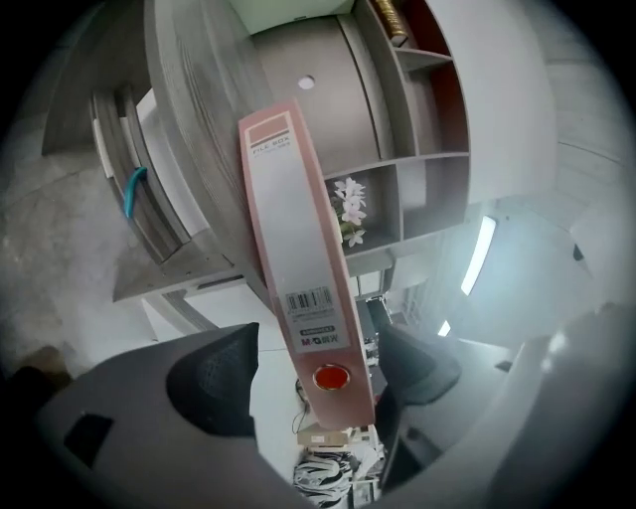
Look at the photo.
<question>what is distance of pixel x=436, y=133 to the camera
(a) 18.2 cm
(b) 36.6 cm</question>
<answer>(b)</answer>
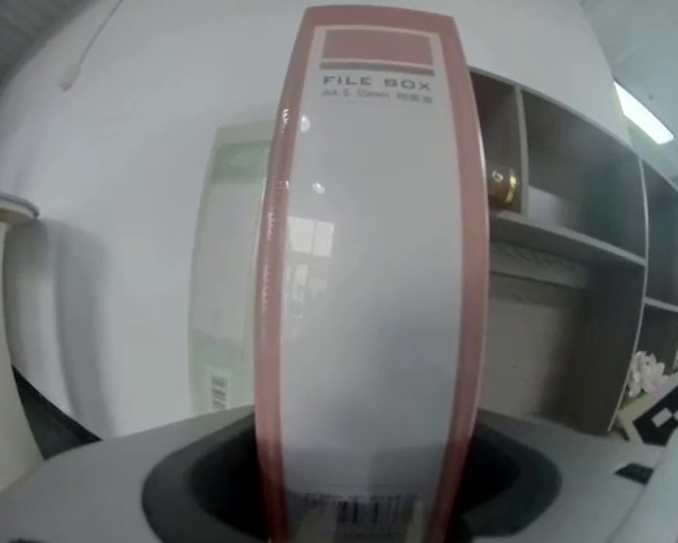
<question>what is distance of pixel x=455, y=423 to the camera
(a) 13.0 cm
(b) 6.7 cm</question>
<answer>(b)</answer>
